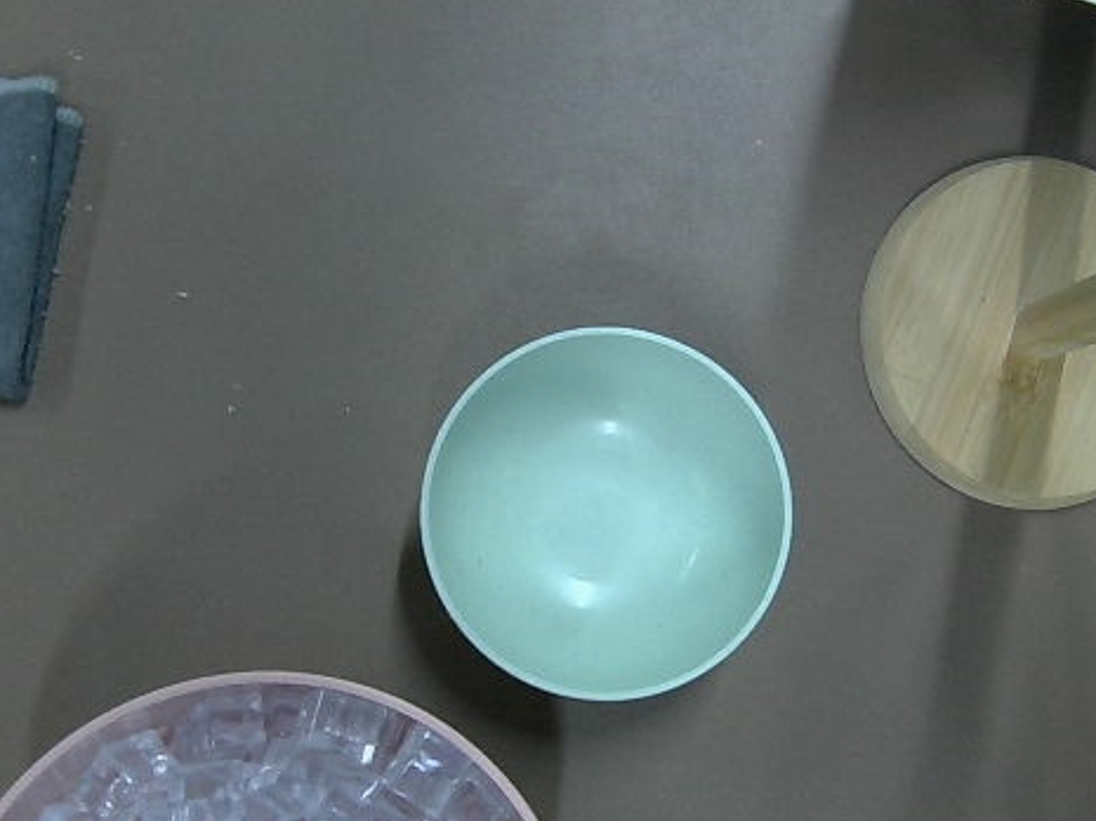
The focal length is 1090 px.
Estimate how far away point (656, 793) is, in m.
0.442
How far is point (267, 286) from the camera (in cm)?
44.1
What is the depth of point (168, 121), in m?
0.442
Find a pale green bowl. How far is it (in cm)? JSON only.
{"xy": [604, 513], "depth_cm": 43.9}
